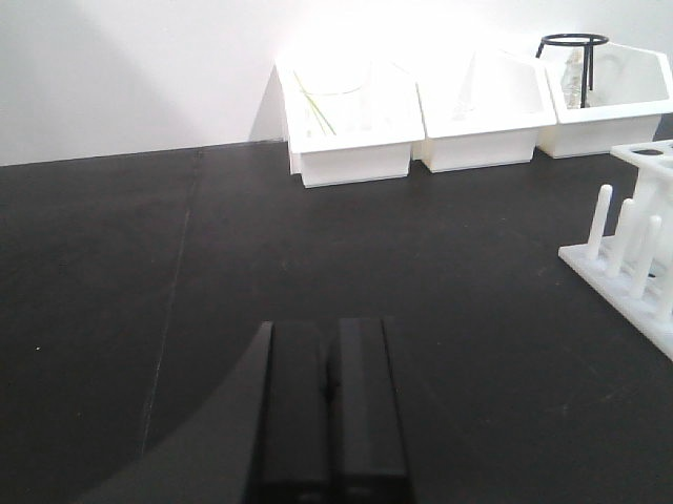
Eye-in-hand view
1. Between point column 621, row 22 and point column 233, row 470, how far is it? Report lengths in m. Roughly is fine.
0.95
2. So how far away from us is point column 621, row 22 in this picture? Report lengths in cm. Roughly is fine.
81
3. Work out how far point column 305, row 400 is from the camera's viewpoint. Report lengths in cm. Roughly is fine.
9
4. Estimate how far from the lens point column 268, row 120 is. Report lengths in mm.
800
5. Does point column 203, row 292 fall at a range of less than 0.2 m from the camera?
No
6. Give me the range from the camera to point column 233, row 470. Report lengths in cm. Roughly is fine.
7
